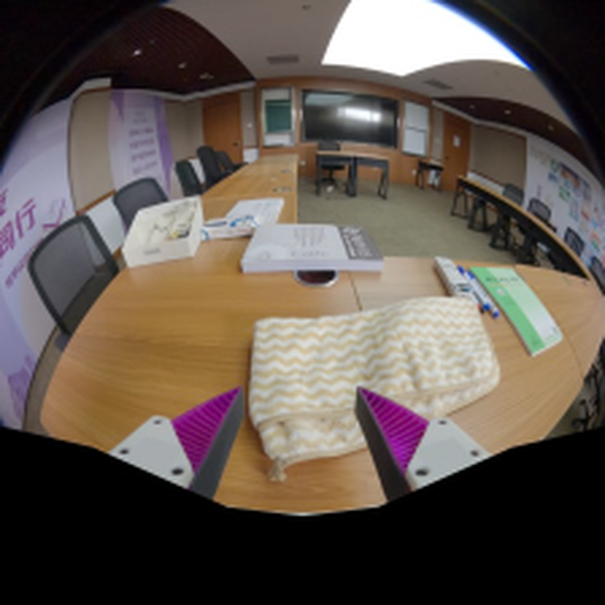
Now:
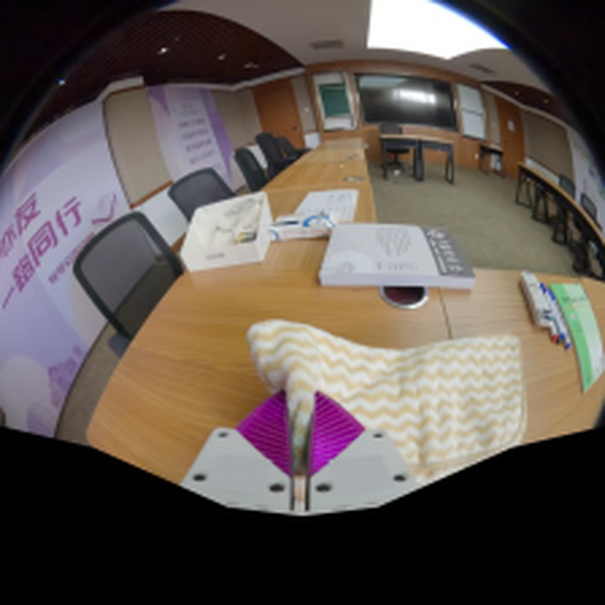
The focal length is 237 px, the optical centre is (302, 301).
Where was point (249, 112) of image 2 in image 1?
[195, 124]
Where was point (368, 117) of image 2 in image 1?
[308, 134]
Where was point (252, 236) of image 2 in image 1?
[185, 233]
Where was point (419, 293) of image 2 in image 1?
[331, 275]
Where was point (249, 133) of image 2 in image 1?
[192, 146]
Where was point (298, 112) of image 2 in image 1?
[241, 127]
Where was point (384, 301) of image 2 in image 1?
[298, 282]
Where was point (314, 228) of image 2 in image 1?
[240, 228]
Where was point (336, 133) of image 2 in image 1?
[274, 149]
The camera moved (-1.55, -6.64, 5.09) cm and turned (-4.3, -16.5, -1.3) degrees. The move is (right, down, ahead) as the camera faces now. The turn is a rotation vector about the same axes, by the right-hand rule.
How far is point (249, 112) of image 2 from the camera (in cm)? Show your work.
In image 1: (195, 124)
Lens distortion: too large to triangulate
Estimated depth ≈ 399.2 cm
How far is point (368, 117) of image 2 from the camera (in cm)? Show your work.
In image 1: (308, 134)
Lens distortion: too large to triangulate
Estimated depth ≈ 376.0 cm
